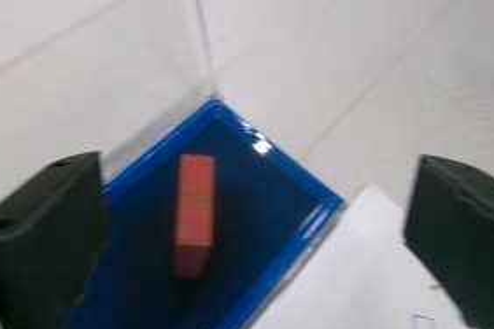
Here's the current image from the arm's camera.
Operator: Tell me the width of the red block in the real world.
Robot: About 0.5 inches, judging by the image.
